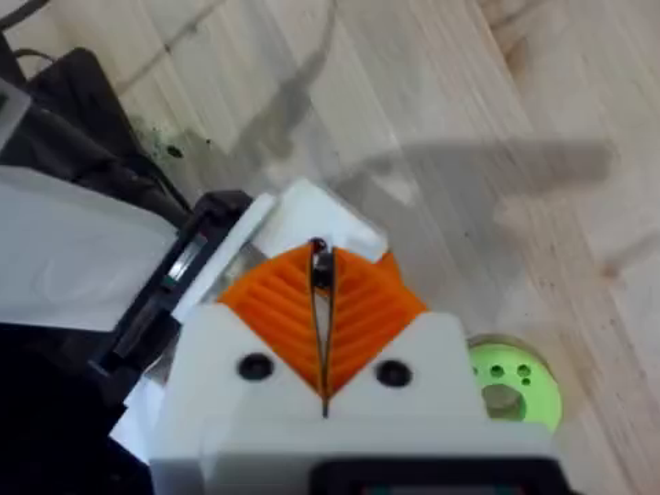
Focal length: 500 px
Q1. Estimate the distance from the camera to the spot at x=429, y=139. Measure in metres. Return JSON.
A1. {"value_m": 0.382}

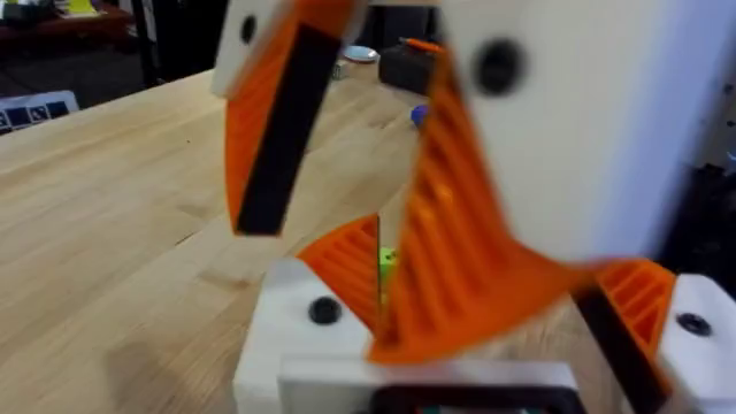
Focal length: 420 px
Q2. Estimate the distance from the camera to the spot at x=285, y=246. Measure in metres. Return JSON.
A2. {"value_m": 0.417}

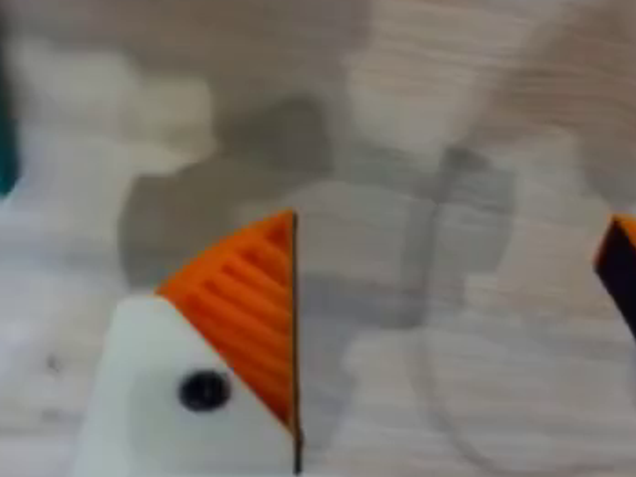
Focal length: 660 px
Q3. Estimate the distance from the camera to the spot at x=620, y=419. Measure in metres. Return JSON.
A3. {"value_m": 0.365}

